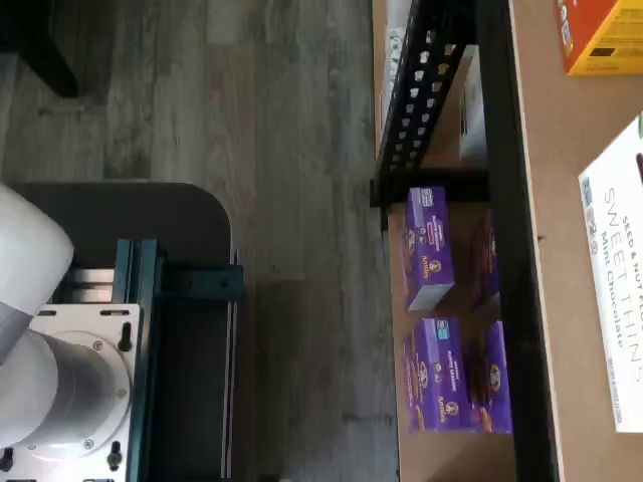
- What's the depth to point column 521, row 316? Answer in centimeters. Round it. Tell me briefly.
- From the viewpoint of this photo, point column 521, row 316 is 36 centimeters away.
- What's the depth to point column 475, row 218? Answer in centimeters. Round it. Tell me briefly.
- From the viewpoint of this photo, point column 475, row 218 is 101 centimeters away.
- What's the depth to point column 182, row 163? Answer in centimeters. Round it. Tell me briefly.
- From the viewpoint of this photo, point column 182, row 163 is 113 centimeters away.
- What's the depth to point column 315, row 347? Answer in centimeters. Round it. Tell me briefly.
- From the viewpoint of this photo, point column 315, row 347 is 103 centimeters away.
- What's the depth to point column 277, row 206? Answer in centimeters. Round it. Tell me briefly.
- From the viewpoint of this photo, point column 277, row 206 is 111 centimeters away.
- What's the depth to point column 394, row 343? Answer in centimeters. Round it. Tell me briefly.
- From the viewpoint of this photo, point column 394, row 343 is 97 centimeters away.
